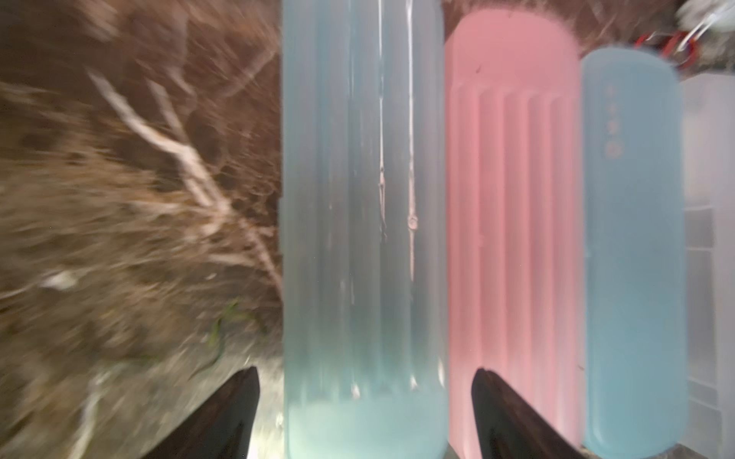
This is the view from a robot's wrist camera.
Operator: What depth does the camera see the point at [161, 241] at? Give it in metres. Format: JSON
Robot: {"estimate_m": 0.119}
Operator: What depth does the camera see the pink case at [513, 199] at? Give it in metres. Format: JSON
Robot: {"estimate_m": 0.132}
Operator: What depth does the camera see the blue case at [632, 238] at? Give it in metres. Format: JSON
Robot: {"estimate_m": 0.143}
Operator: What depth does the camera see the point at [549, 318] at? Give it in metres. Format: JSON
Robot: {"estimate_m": 0.133}
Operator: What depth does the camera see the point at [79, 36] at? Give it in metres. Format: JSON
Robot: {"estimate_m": 0.114}
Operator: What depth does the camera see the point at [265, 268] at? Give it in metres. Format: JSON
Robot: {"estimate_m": 0.126}
